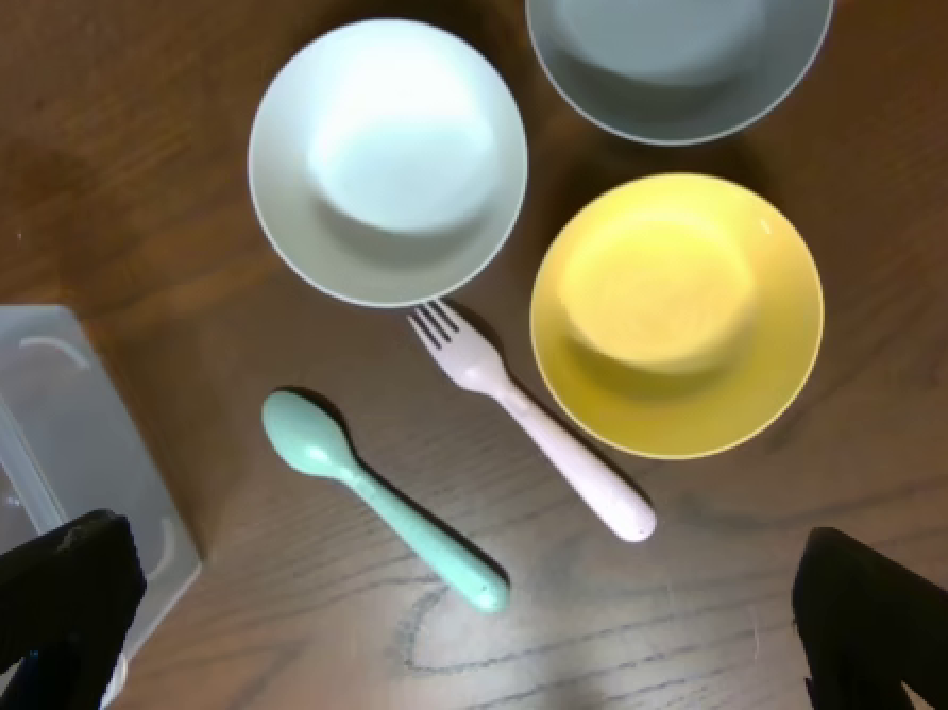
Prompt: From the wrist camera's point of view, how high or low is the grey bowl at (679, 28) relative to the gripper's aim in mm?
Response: Up by 64mm

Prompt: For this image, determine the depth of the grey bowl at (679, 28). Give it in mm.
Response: 313mm

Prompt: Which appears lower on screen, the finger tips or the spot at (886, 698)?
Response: The spot at (886, 698)

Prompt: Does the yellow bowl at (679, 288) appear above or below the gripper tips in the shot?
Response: Above

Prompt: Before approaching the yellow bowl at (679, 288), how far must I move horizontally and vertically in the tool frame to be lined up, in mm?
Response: Right by 103mm; down by 49mm

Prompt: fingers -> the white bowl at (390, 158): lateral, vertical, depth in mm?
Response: Left by 34mm; up by 6mm; forward by 265mm

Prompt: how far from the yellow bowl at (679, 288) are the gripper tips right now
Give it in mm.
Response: 259mm

